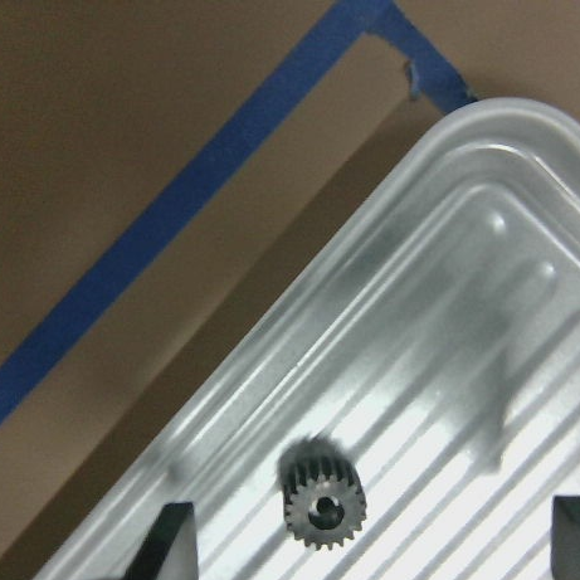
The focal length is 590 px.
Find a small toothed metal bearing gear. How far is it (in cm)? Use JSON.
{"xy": [322, 493], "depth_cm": 14.7}
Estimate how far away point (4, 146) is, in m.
0.142
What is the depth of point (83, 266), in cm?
14.7
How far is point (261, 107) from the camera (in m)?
0.146
